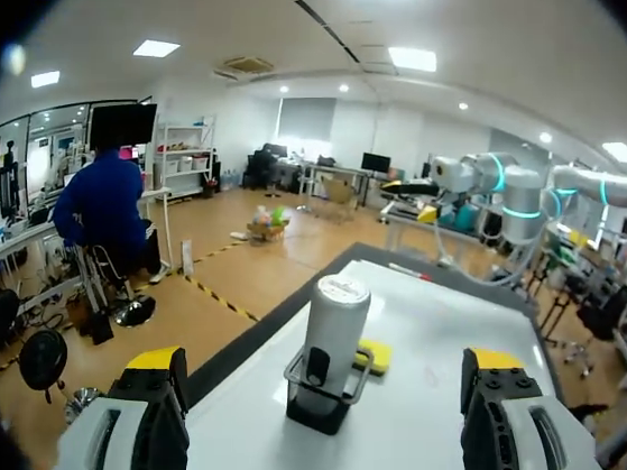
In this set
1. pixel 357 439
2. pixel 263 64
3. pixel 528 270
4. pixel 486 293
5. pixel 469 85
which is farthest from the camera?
pixel 263 64

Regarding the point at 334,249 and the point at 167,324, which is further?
the point at 334,249

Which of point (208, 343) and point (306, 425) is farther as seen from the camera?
point (208, 343)

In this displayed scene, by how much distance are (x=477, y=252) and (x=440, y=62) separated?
2983 millimetres

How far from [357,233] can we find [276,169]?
299.8cm

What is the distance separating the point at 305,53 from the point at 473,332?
384.2 centimetres

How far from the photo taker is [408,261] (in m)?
0.741

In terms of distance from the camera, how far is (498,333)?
0.403m

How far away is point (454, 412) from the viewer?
0.232 meters

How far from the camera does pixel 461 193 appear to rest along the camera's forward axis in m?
0.442

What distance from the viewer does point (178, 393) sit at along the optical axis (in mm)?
66

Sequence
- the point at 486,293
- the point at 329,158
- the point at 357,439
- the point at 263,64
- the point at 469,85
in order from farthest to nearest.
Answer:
the point at 329,158, the point at 263,64, the point at 469,85, the point at 486,293, the point at 357,439

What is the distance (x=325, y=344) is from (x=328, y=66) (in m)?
4.295

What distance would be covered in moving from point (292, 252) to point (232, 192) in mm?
3143

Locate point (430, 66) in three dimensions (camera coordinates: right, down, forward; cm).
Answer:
(153.1, -234.9, 235.3)

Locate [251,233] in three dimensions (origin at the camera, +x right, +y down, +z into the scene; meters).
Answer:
(-0.772, -0.019, 2.911)

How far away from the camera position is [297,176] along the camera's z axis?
5.396 m

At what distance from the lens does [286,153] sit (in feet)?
18.379

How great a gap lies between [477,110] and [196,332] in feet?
16.526

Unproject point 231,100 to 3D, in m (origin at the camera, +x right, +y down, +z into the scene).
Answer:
(-1.861, -3.030, 4.492)

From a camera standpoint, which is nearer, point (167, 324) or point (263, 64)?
point (167, 324)

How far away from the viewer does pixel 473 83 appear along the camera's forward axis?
92.81 inches

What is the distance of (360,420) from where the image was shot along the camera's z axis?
237mm
